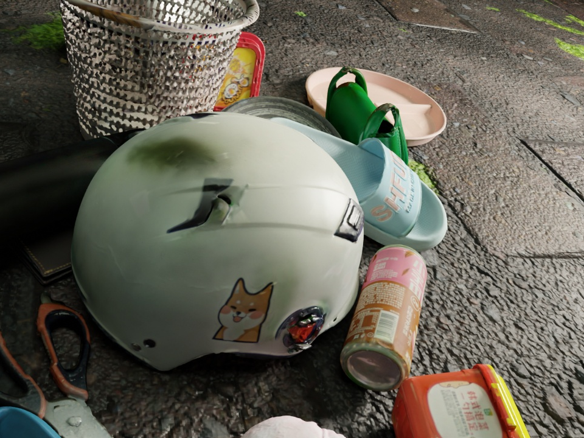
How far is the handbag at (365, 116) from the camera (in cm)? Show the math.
Endpoints: (329, 84), (408, 161)
Actual size ≈ 14.3 cm
Apparent size = √((408 − 329)² + (161 − 84)²) = 110 px
Focal length ≈ 560 px
Depth = focal length × actual size / apparent size = 560 × 14.3 / 110 = 72.8 cm
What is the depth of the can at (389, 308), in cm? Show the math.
Endpoints: (411, 248), (367, 389)
Actual size ≈ 13.6 cm
Apparent size = √((411 − 367)² + (389 − 248)²) = 148 px
Depth = focal length × actual size / apparent size = 560 × 13.6 / 148 = 51.5 cm
